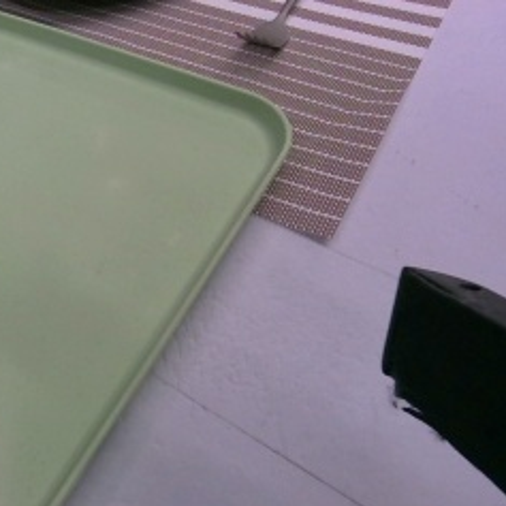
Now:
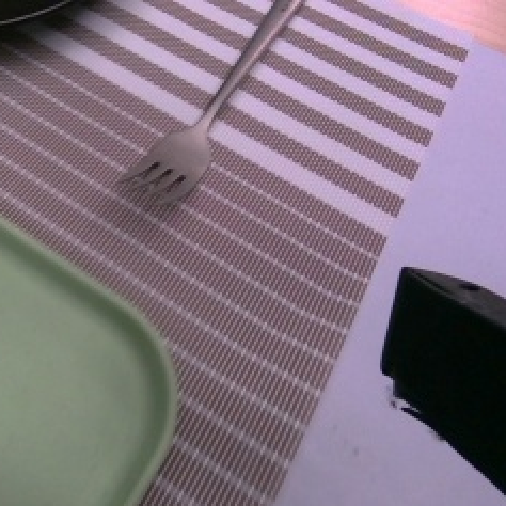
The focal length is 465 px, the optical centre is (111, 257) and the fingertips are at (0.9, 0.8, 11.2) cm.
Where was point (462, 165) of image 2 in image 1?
[476, 14]
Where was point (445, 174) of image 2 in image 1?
[464, 20]
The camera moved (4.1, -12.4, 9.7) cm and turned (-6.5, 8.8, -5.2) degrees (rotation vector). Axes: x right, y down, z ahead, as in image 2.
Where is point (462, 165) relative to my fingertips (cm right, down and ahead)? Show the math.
Match in image 1: (476, 14)
Lens distortion: small
Without the rotation = (476, 14) rotated by (6.5, -8.8, 5.2) degrees = (411, 3)
Shift in y = 3 − 165 = -162 px
Pixels from centre = 3 − 257 = -254 px
Depth = (focal length × move down − pixels from centre × move ahead) / shift = (465 × (-12.4) − (-254) × 9.7) / (-162) = (-5766 − (-2463.8)) / (-162) = -3302.2 / (-162) = 20.4 cm
Right of the camera ≈ 15.6 cm
Down from the camera ≈ -4.1 cm
Offset = (right, down, depth) − fingertips = (15.6, -4.1, 20.4) − (0.9, 0.8, 11.2) = (14.7, -4.9, 9.2) cm
Between the fingers? no
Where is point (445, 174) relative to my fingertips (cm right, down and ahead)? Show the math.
Match in image 1: (464, 20)
Lens distortion: small
Without the rotation = (464, 20) rotated by (6.5, -8.8, 5.2) degrees = (400, 8)
Shift in y = 8 − 174 = -166 px
Pixels from centre = 8 − 257 = -249 px
Depth = (focal length × move down − pixels from centre × move ahead) / shift = (465 × (-12.4) − (-249) × 9.7) / (-166) = (-5766 − (-2415.3)) / (-166) = -3350.7 / (-166) = 20.2 cm
Right of the camera ≈ 14.7 cm
Down from the camera ≈ -3.7 cm
Offset = (right, down, depth) − fingertips = (14.7, -3.7, 20.2) − (0.9, 0.8, 11.2) = (13.8, -4.5, 9.0) cm
Between the fingers? no
